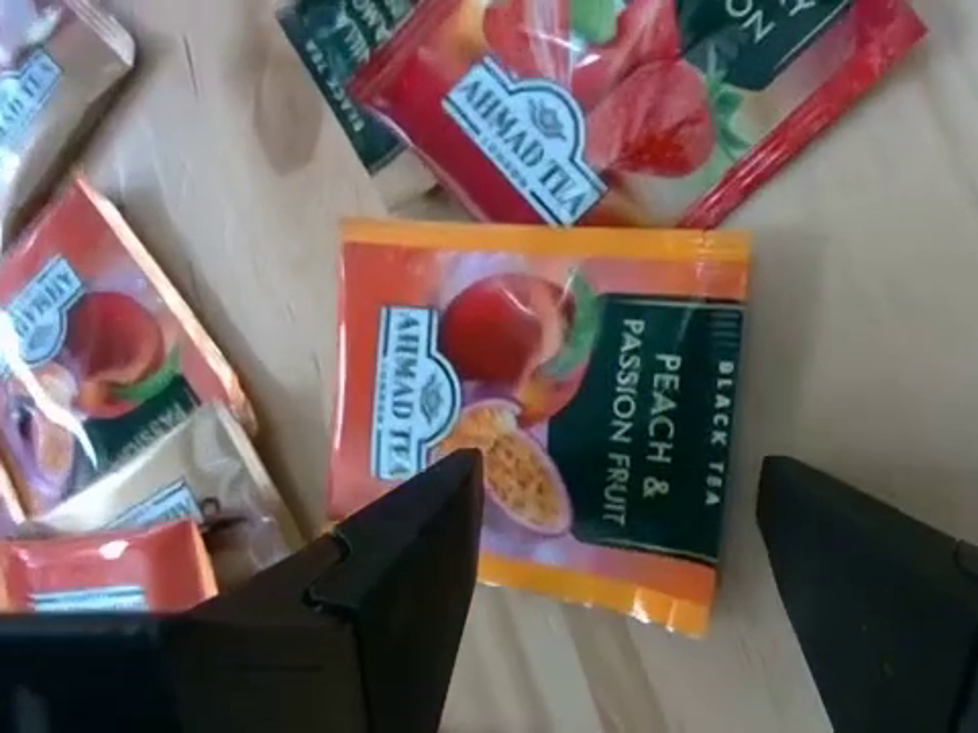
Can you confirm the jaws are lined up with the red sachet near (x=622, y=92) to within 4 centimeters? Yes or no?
no
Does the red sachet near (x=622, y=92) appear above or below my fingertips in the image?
The red sachet near (x=622, y=92) appears above the fingertips in the image.
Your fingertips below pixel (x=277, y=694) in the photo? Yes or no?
No.
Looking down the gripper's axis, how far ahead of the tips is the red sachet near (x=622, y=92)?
It's 2.2 centimeters.
